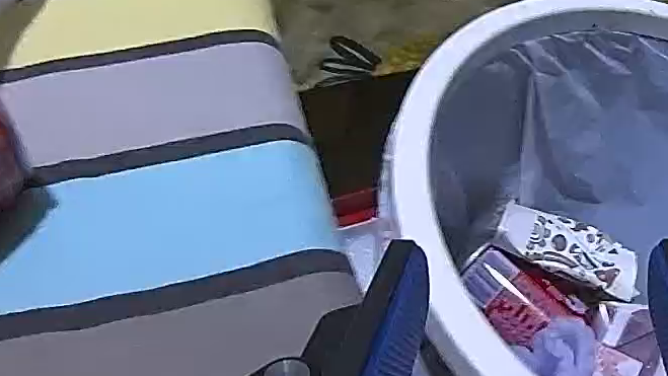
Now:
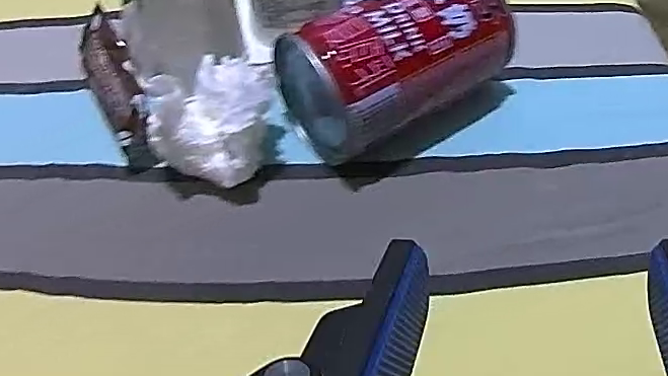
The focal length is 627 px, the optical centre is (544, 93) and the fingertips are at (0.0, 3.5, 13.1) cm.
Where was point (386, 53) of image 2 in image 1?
out of view
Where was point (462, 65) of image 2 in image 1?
out of view
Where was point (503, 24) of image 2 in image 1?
out of view
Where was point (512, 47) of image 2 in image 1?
[18, 153]
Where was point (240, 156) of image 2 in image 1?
out of view
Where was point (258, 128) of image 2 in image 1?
out of view
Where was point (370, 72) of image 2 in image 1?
out of view
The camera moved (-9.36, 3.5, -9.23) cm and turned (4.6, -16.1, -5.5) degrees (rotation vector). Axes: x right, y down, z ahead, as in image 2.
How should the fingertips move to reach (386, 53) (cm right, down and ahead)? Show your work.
Same point in image 1: out of view, so can't triangulate
Estimated depth ~ 20.8 cm
Right of the camera ~ -5.4 cm
Down from the camera ~ -1.4 cm
Offset = (right, down, depth) - fingertips = (-5.4, -1.4, 20.8) - (0.0, 3.5, 13.1) = (-5.4, -4.9, 7.7) cm
Between the fingers? no
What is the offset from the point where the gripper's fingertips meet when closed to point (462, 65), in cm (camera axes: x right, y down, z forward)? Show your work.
Same point in image 1: out of view, so can't triangulate
Estimated depth ~ 23.1 cm
Right of the camera = (x - centre x) * depth / focal length = (462 - 544) * 23.1 / 627 = -3.0 cm
Down from the camera = (y - centre y) * depth / focal length = (65 - 93) * 23.1 / 627 = -1.0 cm
Offset = (right, down, depth) - fingertips = (-3.0, -1.0, 23.1) - (0.0, 3.5, 13.1) = (-3.0, -4.5, 10.0) cm
Between the fingers? no
